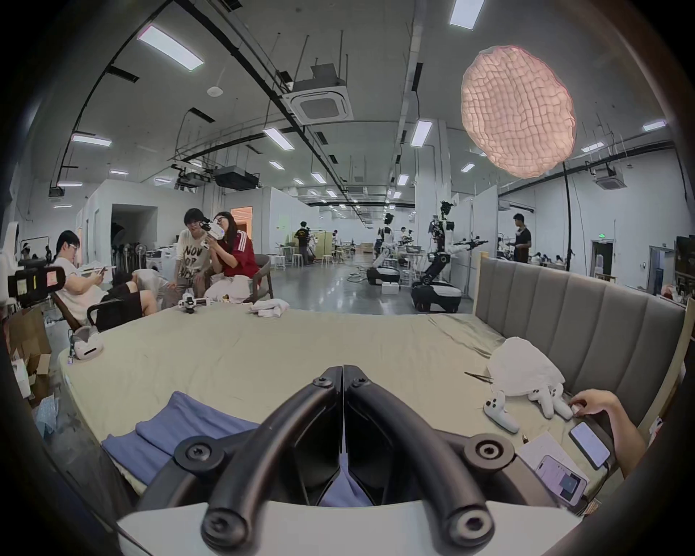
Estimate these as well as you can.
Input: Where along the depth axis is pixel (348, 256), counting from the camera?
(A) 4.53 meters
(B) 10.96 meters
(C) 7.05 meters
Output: C
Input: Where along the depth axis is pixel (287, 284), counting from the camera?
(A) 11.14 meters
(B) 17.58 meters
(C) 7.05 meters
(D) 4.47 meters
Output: D
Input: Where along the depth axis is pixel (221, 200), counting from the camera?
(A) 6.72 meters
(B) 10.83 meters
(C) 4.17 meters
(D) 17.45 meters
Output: A
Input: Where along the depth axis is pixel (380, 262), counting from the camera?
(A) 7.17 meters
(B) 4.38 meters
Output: B
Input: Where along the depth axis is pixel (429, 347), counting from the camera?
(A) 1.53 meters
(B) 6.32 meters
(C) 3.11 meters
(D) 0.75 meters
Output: D
